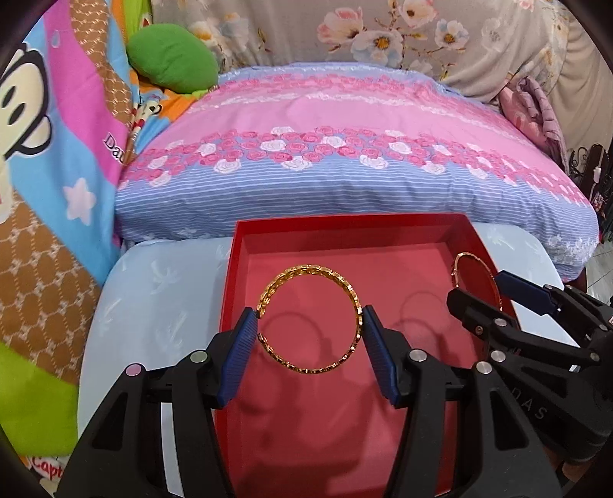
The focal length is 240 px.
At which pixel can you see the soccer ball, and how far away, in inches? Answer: not in view
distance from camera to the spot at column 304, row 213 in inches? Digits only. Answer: 11.3
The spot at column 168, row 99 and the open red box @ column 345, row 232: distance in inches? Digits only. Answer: 22.5
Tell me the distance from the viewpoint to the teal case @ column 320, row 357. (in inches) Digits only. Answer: no teal case visible
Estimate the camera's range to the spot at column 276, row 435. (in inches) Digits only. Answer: 5.4
